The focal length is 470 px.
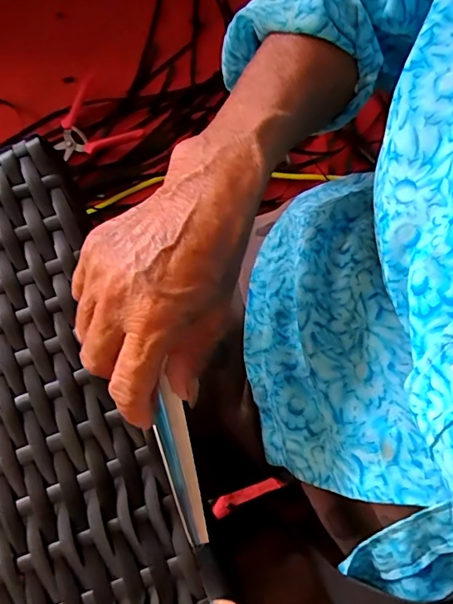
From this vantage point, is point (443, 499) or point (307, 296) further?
point (307, 296)

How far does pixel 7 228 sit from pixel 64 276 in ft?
0.153

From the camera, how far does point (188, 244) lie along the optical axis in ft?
0.701

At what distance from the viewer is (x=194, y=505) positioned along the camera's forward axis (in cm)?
26.0

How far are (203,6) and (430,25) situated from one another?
70.8 cm

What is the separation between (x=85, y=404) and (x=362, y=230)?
0.644ft

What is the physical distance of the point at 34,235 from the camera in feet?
0.947

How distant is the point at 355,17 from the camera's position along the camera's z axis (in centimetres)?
26.6

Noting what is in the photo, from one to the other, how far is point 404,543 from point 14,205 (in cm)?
28.6

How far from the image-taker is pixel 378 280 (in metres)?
0.266

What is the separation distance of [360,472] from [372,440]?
1.8 centimetres

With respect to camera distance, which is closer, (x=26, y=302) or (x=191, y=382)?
(x=191, y=382)

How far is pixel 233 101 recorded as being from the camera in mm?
254

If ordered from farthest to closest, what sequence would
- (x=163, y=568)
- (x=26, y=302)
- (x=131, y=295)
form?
(x=26, y=302), (x=163, y=568), (x=131, y=295)

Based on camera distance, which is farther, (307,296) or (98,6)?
(98,6)

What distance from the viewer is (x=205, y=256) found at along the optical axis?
215mm

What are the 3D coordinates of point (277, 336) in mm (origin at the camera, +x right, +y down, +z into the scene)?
(33, 22, 305)

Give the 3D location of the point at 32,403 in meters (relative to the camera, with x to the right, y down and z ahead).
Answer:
(-0.110, 0.058, 0.271)

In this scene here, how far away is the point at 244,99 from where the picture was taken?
0.252 metres

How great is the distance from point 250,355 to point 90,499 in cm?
12.4

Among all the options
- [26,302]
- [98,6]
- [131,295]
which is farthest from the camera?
[98,6]

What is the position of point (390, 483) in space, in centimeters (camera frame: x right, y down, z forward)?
(8.0, 8.8, 23.0)

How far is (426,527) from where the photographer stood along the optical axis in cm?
22.8
